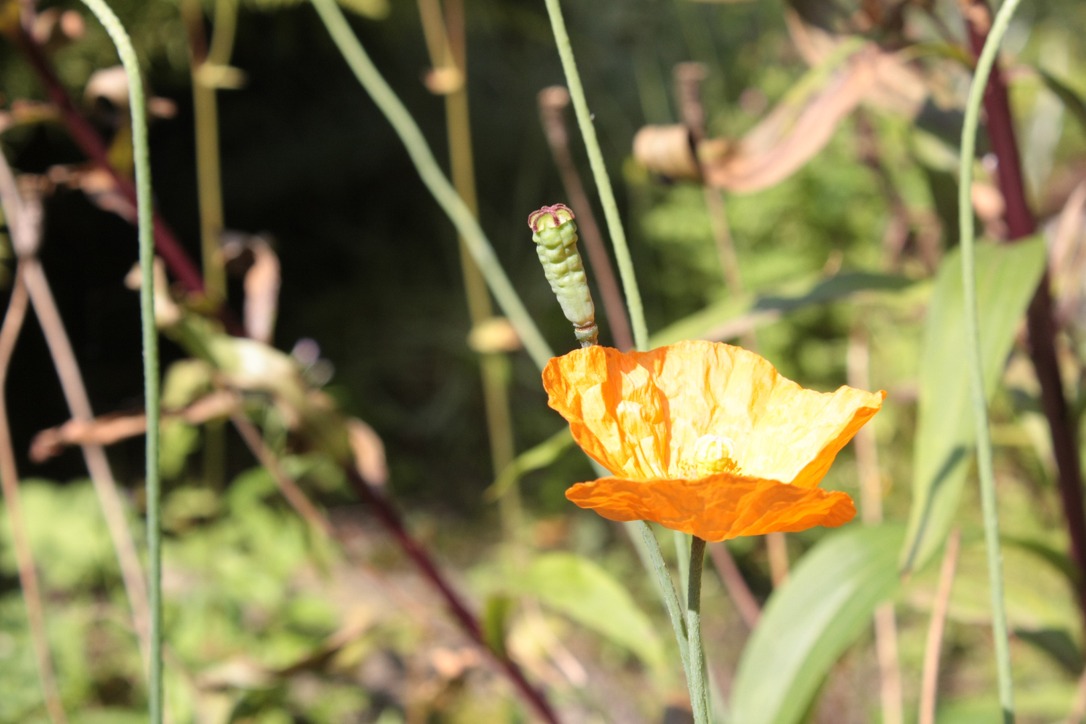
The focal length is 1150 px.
The distance separating the blurred plant stem at 92,452 and the curled dry leaf at 790,117 is roughly 18.8 centimetres.
Checking the green seed pod at 565,268 against the red stem at 103,162, the one with less depth is the green seed pod.
Of the orange poppy flower at 706,440 and the green leaf at 950,381, the more remote from the camera is the green leaf.
The distance of the red stem at 103,162 from the orange poppy flower at 706,440 is about 16.6 centimetres.
